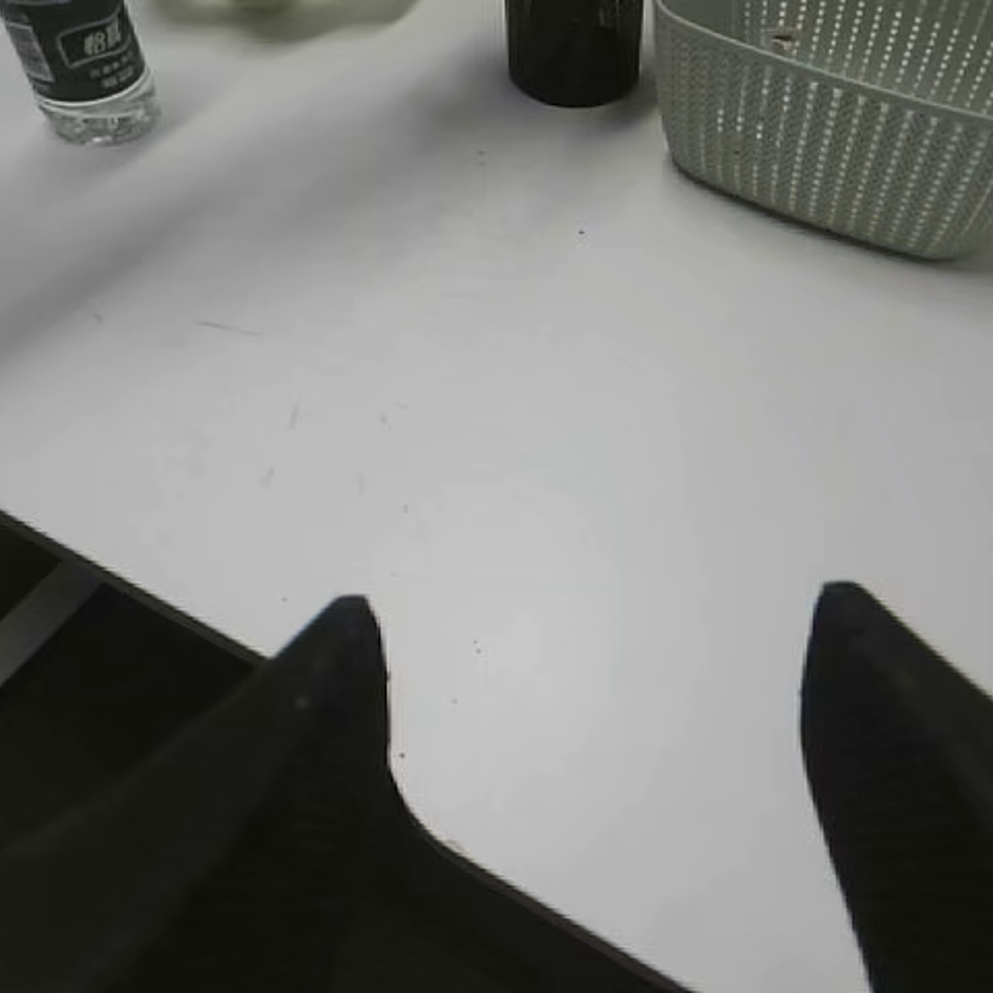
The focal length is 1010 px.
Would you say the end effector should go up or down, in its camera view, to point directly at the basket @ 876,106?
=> up
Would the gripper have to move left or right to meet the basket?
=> right
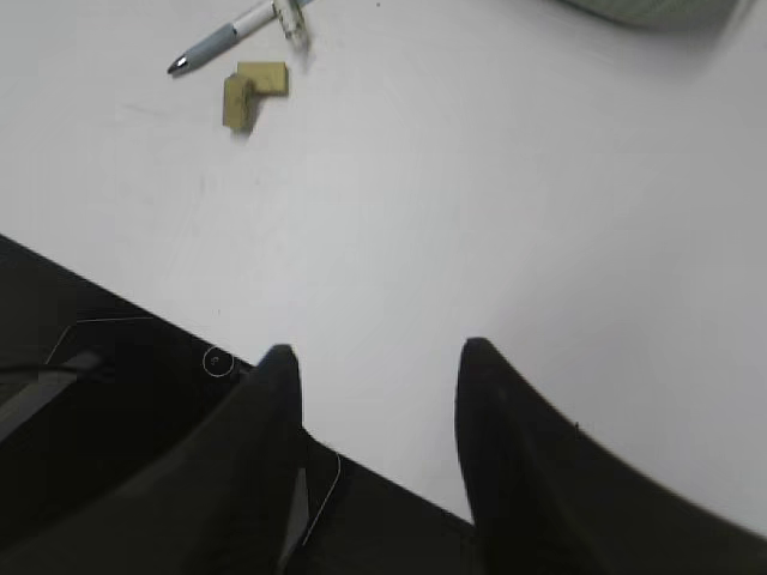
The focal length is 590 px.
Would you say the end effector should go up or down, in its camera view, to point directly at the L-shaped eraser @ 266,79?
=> up
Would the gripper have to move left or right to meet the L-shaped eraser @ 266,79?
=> left
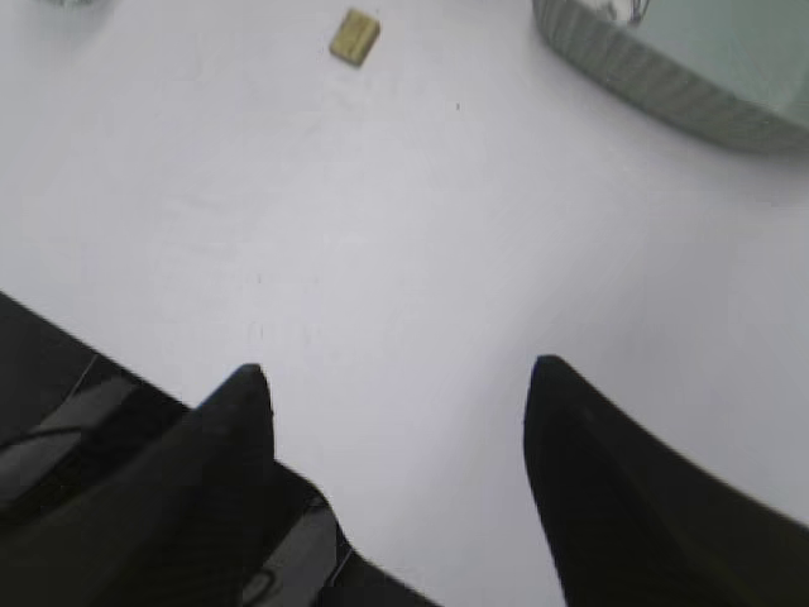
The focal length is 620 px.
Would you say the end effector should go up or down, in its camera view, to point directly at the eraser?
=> up
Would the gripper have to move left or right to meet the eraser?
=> left
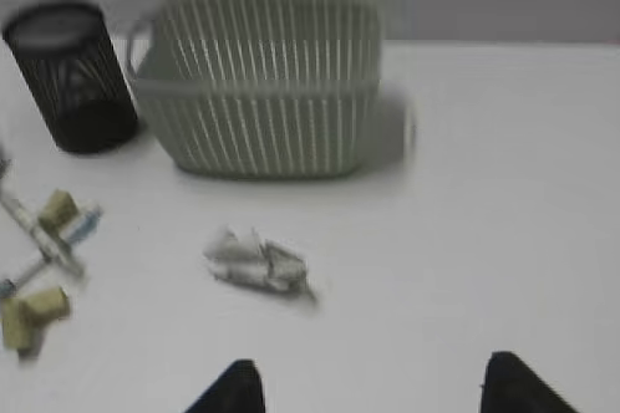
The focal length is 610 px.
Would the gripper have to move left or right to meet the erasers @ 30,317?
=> left
